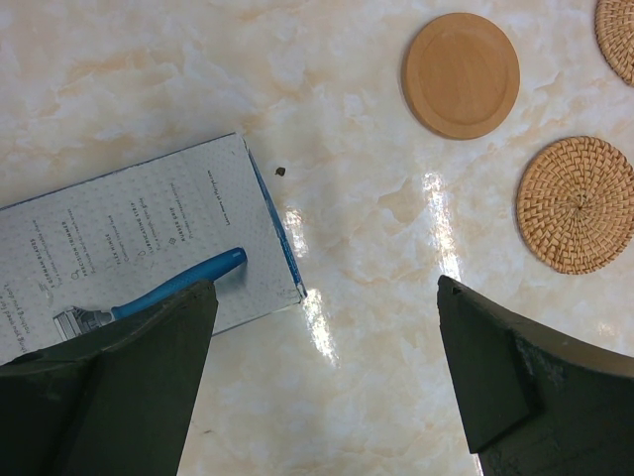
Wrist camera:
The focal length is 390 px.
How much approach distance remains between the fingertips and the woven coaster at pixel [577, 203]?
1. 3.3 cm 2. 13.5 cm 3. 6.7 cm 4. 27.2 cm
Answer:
2
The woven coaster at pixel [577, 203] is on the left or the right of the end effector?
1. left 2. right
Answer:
2
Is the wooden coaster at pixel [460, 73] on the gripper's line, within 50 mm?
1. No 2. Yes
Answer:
1
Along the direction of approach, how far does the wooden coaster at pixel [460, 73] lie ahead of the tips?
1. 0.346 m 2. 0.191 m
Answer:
2
